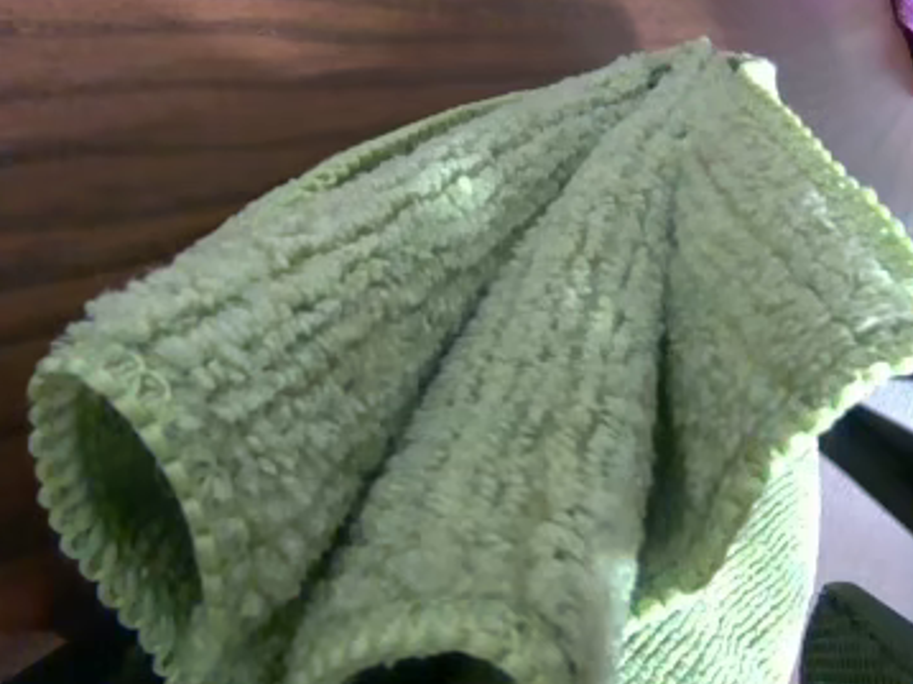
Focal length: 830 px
Input: What's the straight-line gap from fingertip to the green cloth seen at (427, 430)? Measure in centimeters. Number only.
Output: 2.6
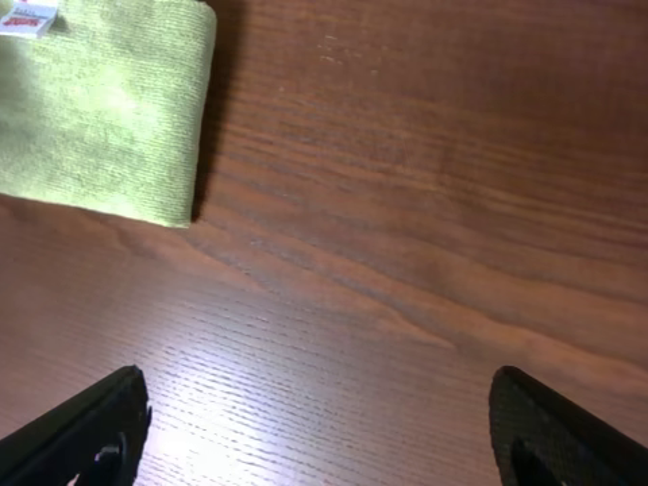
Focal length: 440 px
Input: What's the straight-line gap from fingertip to the green cloth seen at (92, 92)? Measure in centimeters. Number only.
Output: 22.1
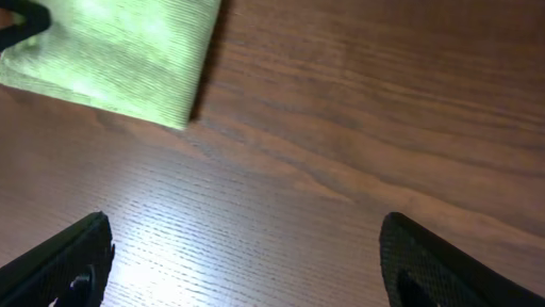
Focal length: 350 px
Input: What's the straight-line gap from fingertip to the green cloth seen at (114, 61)? Measure in centimeters. Number only.
Output: 19.6
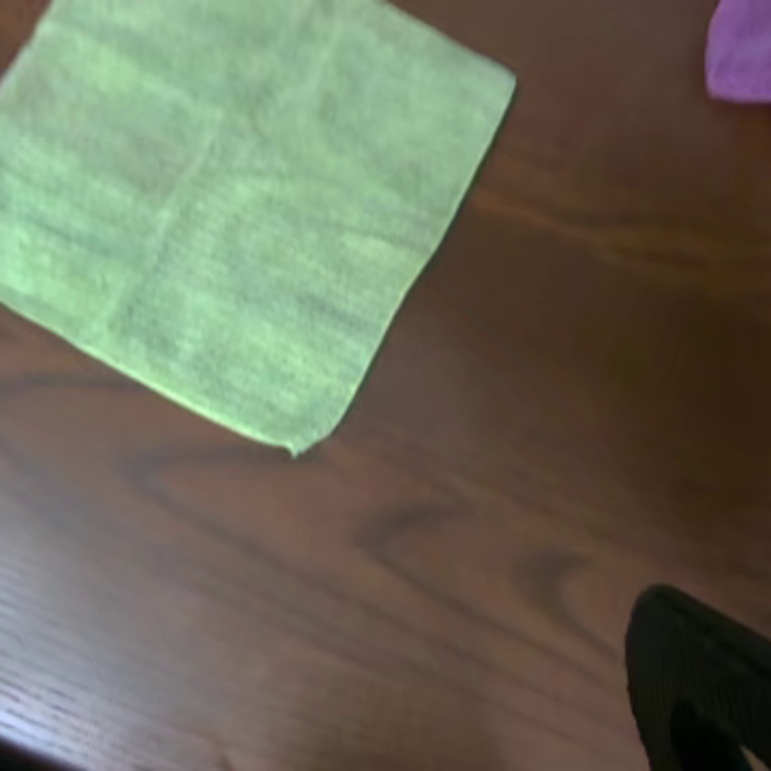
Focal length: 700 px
Input: What's the straight-line gap from fingertip to the green cloth seen at (191, 195)? Measure in centimeters. Number only.
Output: 36.5
